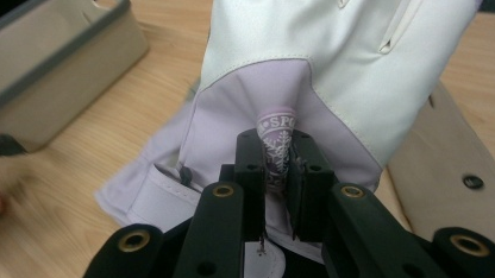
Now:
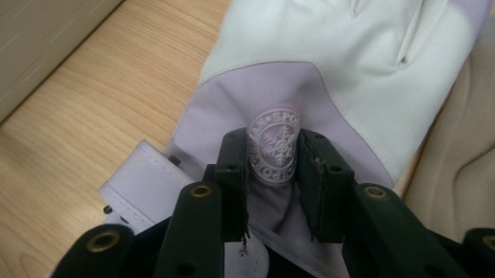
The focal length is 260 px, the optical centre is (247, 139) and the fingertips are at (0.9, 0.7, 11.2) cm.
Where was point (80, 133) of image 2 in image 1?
[94, 144]
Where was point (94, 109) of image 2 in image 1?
[103, 131]
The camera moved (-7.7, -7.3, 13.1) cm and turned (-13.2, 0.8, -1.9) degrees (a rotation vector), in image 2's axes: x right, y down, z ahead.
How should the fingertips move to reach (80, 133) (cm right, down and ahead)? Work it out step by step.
In image 1: (94, 144)
Lens distortion: small
Corrected for the turn = (94, 144) rotated by (13.2, -0.8, 1.9) degrees = (86, 78)
Shift in y = 78 - 133 = -55 px
Pixels from centre = 78 - 139 = -61 px
Depth = (focal length * move down - pixels from centre * move ahead) / shift = (260 * (-7.3) - (-61) * 13.1) / (-55) = (-1898 - (-799.1)) / (-55) = -1098.9 / (-55) = 20.0 cm
Right of the camera ~ -13.0 cm
Down from the camera ~ -0.5 cm
From the fingertips = (right, down, depth) - fingertips = (-13.0, -0.5, 20.0) - (0.9, 0.7, 11.2) = (-13.9, -1.2, 8.8) cm
Between the fingers? no
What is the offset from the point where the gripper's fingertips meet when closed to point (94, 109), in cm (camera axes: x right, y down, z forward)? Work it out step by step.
In image 1: (103, 131)
Lens distortion: small
Corrected for the turn = (103, 131) rotated by (13.2, -0.8, 1.9) degrees = (94, 64)
Shift in y = 64 - 109 = -45 px
Pixels from centre = 64 - 139 = -75 px
Depth = (focal length * move down - pixels from centre * move ahead) / shift = (260 * (-7.3) - (-75) * 13.1) / (-45) = (-1898 - (-982.5)) / (-45) = -915.5 / (-45) = 20.3 cm
Right of the camera = (x - centre x) * depth / focal length = (94 - 247) * 20.3 / 260 = -11.9 cm
Down from the camera = (y - centre y) * depth / focal length = (109 - 139) * 20.3 / 260 = -2.3 cm
From the fingertips = (right, down, depth) - fingertips = (-11.9, -2.3, 20.3) - (0.9, 0.7, 11.2) = (-12.8, -3.0, 9.1) cm
Between the fingers? no
